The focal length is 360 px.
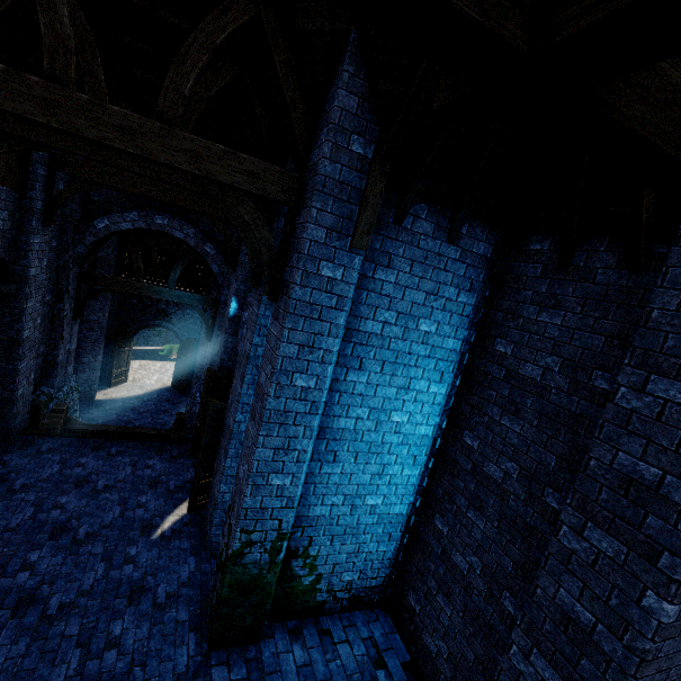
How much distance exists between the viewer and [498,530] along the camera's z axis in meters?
5.04

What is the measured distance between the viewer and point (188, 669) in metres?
5.05

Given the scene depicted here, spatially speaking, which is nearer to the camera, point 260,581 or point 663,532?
point 663,532

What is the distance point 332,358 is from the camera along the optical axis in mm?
4872

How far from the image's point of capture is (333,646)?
19.6 feet

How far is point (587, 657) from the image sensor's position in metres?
3.41

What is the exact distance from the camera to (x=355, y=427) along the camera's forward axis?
5641 mm

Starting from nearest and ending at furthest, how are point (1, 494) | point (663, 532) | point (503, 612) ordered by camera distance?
point (663, 532)
point (503, 612)
point (1, 494)

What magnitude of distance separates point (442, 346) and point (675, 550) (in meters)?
3.48

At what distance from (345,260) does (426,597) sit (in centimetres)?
567

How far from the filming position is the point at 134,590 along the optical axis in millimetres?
5938

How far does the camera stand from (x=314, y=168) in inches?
174

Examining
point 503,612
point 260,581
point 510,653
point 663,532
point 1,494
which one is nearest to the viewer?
point 663,532

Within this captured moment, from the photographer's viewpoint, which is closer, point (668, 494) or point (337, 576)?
point (668, 494)

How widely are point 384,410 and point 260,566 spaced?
2966 mm

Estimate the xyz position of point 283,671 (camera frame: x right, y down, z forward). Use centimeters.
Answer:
(-87, 498, 537)

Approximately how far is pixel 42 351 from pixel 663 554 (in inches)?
541

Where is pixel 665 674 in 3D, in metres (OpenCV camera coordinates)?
(2.95, 3.03, 3.31)

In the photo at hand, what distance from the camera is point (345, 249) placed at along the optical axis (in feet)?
14.9

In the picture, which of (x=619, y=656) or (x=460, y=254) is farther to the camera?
(x=460, y=254)

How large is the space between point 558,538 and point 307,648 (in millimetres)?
4523

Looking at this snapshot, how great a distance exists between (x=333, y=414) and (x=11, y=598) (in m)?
5.60

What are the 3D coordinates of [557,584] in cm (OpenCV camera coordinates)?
(224, 252, 375)
